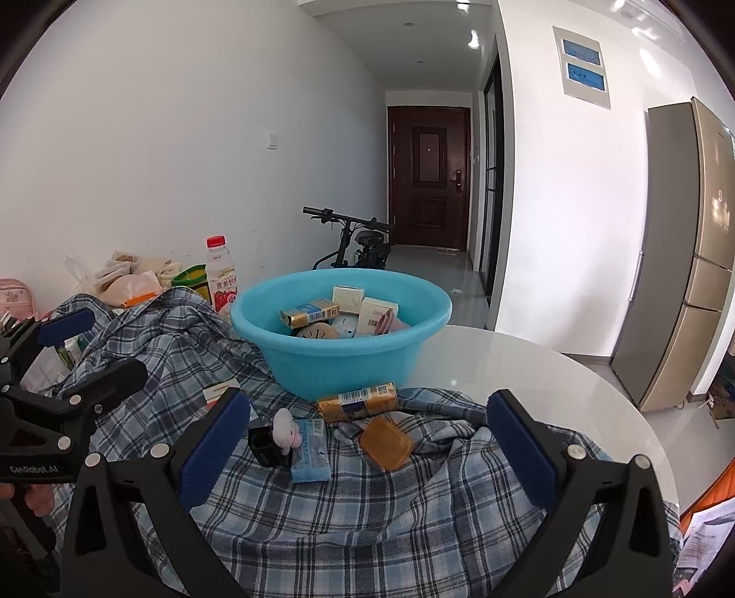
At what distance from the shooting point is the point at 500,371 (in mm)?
418

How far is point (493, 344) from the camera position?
494 mm

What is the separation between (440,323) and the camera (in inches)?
12.17

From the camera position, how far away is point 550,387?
37.0cm

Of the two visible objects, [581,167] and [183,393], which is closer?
[183,393]

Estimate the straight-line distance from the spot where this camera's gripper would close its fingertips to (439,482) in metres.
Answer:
0.166

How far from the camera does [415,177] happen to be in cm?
378.0

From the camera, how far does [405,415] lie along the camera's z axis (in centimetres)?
29.5

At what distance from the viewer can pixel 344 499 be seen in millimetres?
235

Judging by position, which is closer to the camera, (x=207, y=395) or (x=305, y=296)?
(x=207, y=395)

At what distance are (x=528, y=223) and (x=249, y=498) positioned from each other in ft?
5.266

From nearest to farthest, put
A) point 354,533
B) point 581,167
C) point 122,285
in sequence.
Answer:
1. point 354,533
2. point 122,285
3. point 581,167

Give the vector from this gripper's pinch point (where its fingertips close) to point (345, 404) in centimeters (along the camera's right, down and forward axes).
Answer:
(-2.2, 6.5, 15.9)

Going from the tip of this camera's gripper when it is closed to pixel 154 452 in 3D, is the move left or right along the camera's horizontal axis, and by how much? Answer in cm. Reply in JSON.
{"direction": "left", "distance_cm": 6.5}

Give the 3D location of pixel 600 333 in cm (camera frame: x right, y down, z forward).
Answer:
(155.3, 16.2, 137.9)

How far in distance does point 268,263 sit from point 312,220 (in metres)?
0.588

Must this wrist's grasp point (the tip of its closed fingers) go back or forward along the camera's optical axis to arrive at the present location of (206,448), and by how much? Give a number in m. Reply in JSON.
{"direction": "back", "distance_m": 0.059}

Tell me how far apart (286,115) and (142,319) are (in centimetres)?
145.7

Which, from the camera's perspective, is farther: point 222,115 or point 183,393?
point 222,115

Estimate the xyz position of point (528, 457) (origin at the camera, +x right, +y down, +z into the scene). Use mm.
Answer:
(53, 48, 70)

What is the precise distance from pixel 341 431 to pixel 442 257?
3.748m

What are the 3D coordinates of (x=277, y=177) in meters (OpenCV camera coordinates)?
(-0.483, -0.722, 1.385)

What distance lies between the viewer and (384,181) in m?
3.686

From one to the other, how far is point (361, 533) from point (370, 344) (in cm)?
17.7

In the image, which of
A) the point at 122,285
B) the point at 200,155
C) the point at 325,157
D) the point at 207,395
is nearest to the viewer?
the point at 207,395

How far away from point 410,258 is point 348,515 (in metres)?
3.643

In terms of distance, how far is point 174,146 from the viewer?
70.6 centimetres
